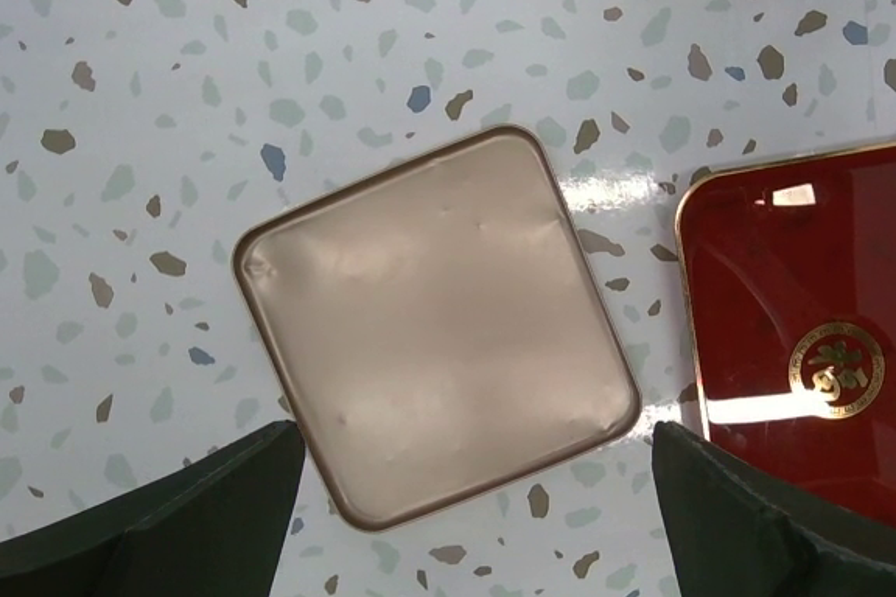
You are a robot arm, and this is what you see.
Q: The tan square lid near 427,307 — how wide is it in reality? Answer in inches.
A: The width of the tan square lid near 427,307 is 7.3 inches.
Q: Give me the range from the camera to the red tray near 837,274. Answer in inches.
A: The camera sees the red tray near 837,274 at a depth of 13.4 inches.
Q: Please report the distance between the lens and the tan square lid near 427,307. Answer in inches.
A: The camera depth at the tan square lid near 427,307 is 13.5 inches.
Q: Checking: how far is the red tray near 837,274 from the tan square lid near 427,307? Answer in inches.
A: A string stretched from the red tray near 837,274 to the tan square lid near 427,307 would measure 9.2 inches.
